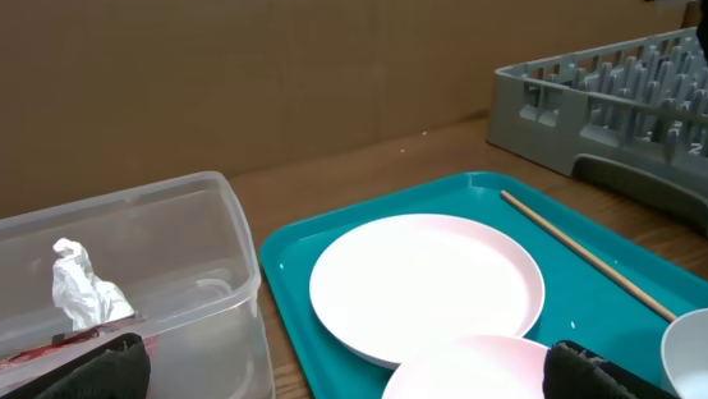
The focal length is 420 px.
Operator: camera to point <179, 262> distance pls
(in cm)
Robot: From the lens, point <179, 262> is about 37.8 cm away.
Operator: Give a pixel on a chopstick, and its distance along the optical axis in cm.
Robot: <583, 251>, 37.2 cm
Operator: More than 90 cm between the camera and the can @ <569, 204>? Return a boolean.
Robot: I can't find the can in this picture.
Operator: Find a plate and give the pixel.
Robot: <424, 280>
